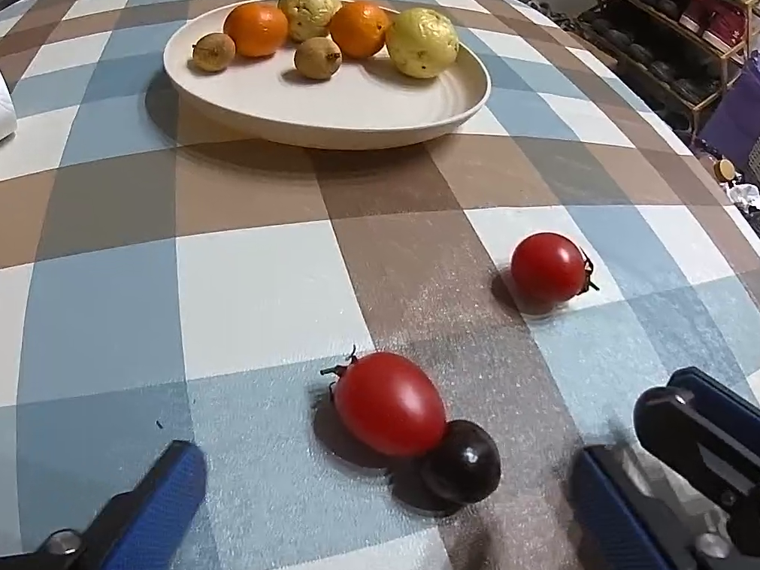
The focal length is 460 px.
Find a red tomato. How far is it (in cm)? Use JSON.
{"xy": [385, 399], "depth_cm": 12.7}
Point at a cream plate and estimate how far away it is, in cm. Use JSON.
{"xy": [368, 107], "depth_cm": 24.7}
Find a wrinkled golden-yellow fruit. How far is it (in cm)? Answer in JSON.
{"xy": [422, 40], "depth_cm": 24.6}
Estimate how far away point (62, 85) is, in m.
0.22
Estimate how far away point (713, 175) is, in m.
0.64
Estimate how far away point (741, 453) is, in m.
0.10
